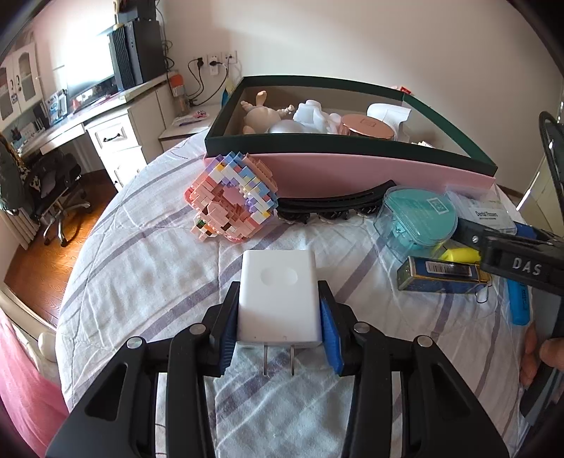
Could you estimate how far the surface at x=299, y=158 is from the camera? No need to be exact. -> The surface at x=299, y=158 sits about 13 centimetres away.
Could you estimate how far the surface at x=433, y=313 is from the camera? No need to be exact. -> The surface at x=433, y=313 sits about 11 centimetres away.
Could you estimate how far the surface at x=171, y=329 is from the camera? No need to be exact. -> The surface at x=171, y=329 sits about 10 centimetres away.
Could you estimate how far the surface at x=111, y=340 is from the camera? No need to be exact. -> The surface at x=111, y=340 sits about 9 centimetres away.
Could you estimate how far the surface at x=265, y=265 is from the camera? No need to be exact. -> The surface at x=265, y=265 sits about 11 centimetres away.
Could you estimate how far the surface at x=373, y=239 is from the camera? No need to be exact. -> The surface at x=373, y=239 sits about 14 centimetres away.
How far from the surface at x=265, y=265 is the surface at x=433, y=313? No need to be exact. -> Roughly 11 centimetres.
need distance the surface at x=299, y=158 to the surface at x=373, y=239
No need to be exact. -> Around 8 centimetres, point to point.
